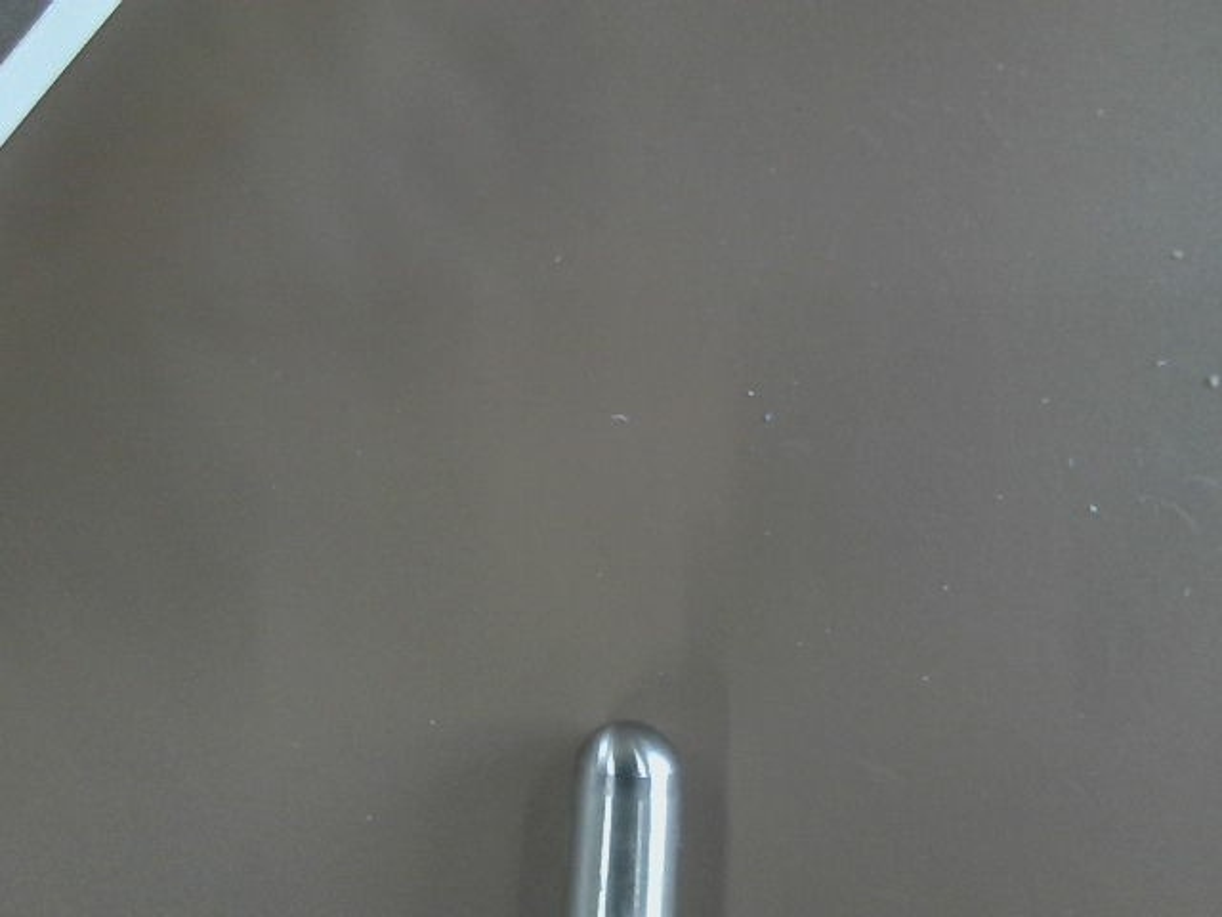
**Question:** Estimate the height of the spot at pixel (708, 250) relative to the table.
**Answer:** 0 centimeters.

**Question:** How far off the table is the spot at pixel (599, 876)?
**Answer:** 2 centimeters.

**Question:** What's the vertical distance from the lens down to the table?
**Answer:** 21 centimeters.

